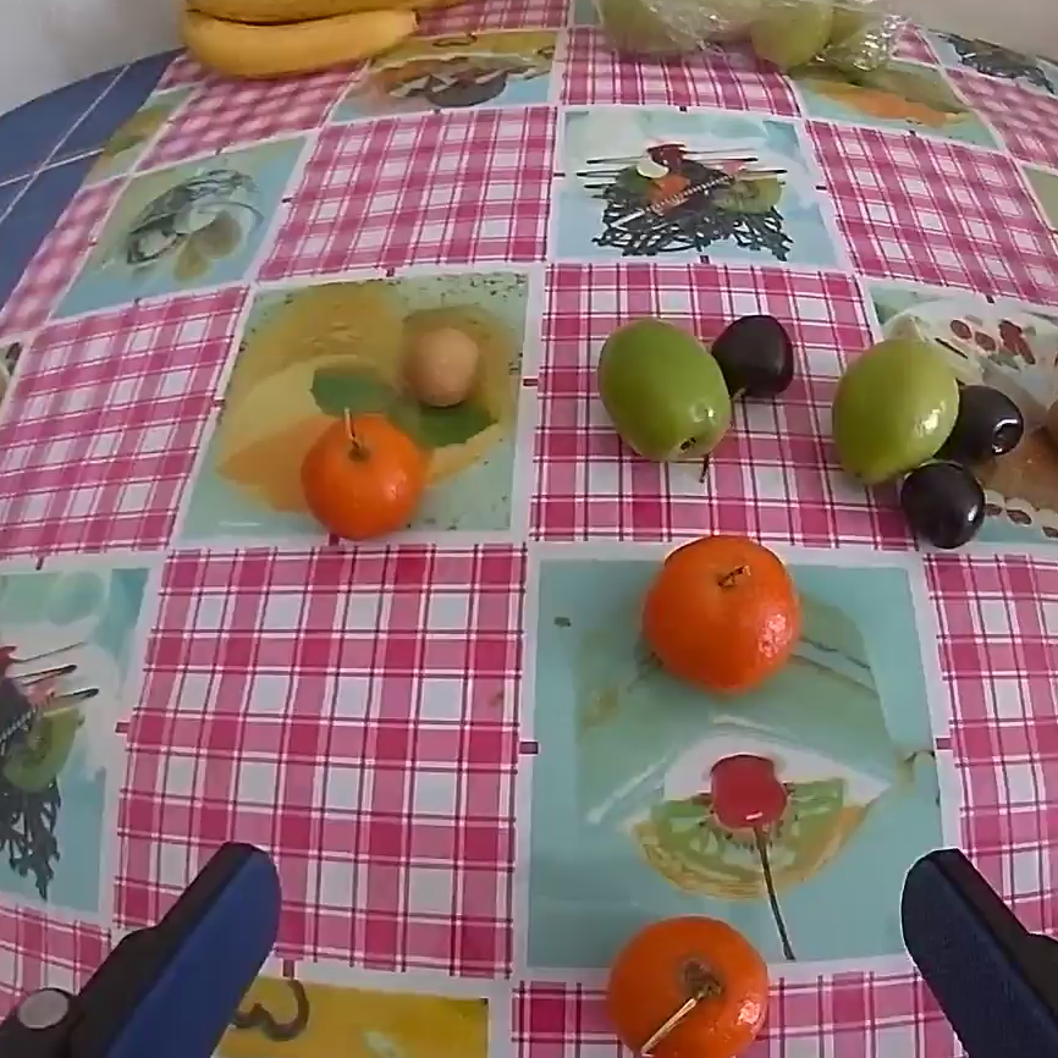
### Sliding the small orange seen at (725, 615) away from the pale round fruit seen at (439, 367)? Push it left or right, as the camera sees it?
Right.

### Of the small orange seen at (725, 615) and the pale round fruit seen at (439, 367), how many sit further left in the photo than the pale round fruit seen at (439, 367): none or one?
None.

